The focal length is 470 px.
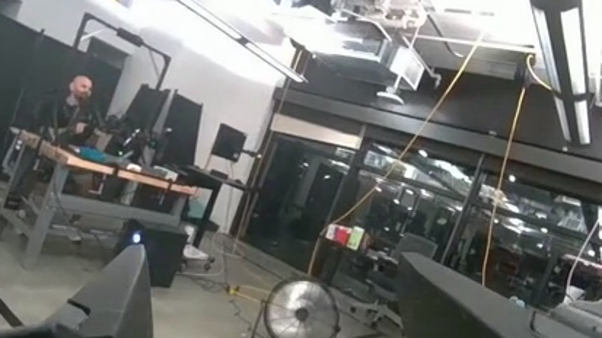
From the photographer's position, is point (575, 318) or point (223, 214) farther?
point (223, 214)

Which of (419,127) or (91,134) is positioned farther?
(419,127)

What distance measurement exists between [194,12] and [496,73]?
3.257 m

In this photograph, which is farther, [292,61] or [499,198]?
[292,61]

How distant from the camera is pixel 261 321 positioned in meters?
3.784

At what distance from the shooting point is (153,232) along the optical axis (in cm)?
367.4

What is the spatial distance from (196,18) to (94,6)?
3.574ft

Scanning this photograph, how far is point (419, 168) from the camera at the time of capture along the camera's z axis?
17.195 ft

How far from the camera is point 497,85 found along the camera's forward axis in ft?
17.055

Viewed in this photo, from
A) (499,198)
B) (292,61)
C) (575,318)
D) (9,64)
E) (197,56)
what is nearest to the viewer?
(575,318)

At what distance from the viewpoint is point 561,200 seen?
14.967ft

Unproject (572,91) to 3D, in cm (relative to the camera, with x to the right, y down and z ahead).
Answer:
(177.9, -51.0, 321.4)

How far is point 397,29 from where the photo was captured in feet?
16.530

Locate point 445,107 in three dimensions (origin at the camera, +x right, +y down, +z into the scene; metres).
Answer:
(1.589, -0.680, 5.355)

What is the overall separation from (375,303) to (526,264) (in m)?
1.509

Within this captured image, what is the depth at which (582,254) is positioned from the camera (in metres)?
4.337

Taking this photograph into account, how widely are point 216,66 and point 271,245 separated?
219.4cm

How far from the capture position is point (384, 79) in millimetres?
5570

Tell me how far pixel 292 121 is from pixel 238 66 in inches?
38.63

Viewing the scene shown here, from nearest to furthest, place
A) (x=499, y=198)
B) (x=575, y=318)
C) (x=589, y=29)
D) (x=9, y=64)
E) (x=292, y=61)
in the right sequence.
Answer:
(x=575, y=318), (x=589, y=29), (x=9, y=64), (x=499, y=198), (x=292, y=61)

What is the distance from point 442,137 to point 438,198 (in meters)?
0.695

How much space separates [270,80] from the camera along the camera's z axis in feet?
19.456

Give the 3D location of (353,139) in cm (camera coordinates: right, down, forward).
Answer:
(61.1, -34.8, 566.1)
